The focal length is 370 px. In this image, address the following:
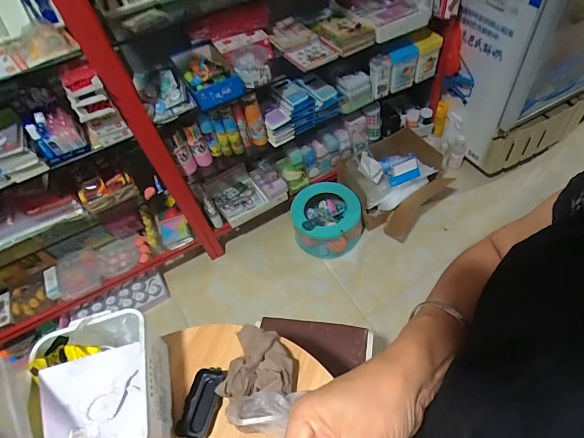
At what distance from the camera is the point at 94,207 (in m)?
1.235

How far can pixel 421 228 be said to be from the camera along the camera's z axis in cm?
157.9

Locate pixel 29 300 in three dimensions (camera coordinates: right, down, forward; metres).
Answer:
(-0.931, 0.293, 1.416)

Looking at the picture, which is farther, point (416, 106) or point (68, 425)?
point (416, 106)

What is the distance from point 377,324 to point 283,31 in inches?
43.56

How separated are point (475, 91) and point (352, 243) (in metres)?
0.864

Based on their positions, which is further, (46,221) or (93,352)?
(46,221)

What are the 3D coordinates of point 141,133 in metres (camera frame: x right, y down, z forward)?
(-0.425, -0.245, 1.098)

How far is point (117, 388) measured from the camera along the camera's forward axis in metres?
0.601

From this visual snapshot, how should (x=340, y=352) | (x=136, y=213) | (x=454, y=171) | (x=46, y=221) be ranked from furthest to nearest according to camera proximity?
(x=454, y=171) → (x=136, y=213) → (x=46, y=221) → (x=340, y=352)

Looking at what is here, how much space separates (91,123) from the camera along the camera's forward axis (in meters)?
1.021

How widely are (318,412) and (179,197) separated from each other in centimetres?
118.5

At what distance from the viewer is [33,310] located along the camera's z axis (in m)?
1.396

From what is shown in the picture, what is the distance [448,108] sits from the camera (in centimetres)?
172.0

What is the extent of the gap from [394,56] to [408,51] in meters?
0.086

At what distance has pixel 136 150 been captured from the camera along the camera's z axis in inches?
52.53

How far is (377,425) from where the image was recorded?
0.709 feet

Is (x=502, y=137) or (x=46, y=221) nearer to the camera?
(x=46, y=221)

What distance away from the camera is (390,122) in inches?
64.57

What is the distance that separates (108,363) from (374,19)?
1305 mm

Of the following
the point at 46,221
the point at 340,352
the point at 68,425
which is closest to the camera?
the point at 68,425

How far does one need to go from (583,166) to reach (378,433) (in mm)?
2367

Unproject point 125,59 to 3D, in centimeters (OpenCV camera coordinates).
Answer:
(-50.6, -49.3, 119.1)
